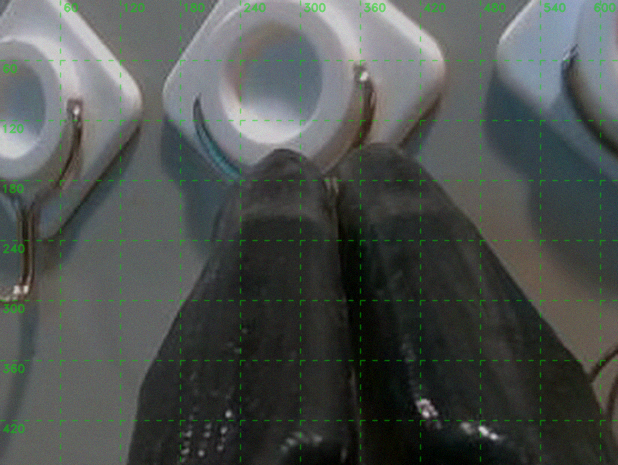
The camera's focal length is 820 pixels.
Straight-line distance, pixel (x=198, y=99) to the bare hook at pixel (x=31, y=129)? The distance is about 0.048 m.
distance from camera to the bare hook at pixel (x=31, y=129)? Roughly 0.177 m.
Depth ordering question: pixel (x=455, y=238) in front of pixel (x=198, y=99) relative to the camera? Yes.
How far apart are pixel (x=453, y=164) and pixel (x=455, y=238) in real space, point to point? That's roughly 0.062 m.
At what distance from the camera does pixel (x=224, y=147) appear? Approximately 0.150 m.
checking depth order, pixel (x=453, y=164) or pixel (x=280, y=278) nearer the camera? That would be pixel (x=280, y=278).
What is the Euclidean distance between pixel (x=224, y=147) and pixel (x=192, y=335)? approx 0.085 m
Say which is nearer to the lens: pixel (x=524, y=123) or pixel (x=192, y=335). It's pixel (x=192, y=335).
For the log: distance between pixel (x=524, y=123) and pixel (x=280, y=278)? roughly 0.073 m
